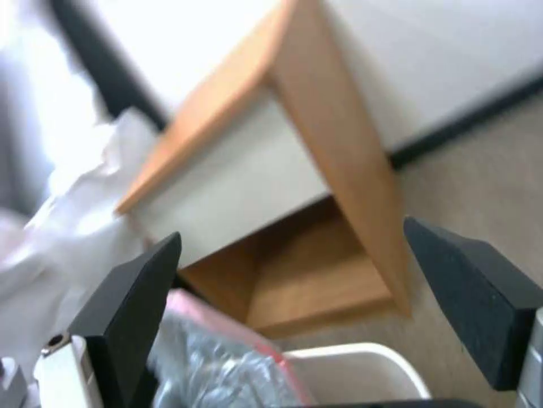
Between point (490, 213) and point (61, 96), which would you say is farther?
point (61, 96)

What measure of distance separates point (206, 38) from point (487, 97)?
2.113 feet

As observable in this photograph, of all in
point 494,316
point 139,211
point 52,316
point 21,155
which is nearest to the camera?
point 494,316

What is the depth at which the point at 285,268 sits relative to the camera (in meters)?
0.707

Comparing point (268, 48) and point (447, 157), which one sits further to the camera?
point (447, 157)

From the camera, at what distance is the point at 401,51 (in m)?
0.585

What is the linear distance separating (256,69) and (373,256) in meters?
0.293

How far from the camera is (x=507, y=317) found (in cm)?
7.1

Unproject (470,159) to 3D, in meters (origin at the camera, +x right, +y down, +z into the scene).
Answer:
(0.435, -0.074, 0.595)

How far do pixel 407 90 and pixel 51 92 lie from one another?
2.693ft

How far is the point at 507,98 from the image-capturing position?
587 millimetres

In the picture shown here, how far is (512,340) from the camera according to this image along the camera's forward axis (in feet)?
0.233

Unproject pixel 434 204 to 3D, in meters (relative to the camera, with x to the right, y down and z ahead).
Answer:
(0.357, 0.000, 0.600)

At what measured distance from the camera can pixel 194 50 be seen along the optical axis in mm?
675

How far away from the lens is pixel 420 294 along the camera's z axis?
52.2 centimetres

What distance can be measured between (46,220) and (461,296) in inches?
25.31

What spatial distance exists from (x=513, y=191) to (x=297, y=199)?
422mm

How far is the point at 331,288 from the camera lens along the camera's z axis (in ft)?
1.907

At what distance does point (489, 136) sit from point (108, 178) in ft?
2.748

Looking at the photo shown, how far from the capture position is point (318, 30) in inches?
20.62

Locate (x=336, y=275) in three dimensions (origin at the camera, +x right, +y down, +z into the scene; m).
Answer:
(0.137, 0.113, 0.589)

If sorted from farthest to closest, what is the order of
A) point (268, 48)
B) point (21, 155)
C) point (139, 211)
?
point (21, 155)
point (139, 211)
point (268, 48)

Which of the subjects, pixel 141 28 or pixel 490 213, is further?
pixel 141 28
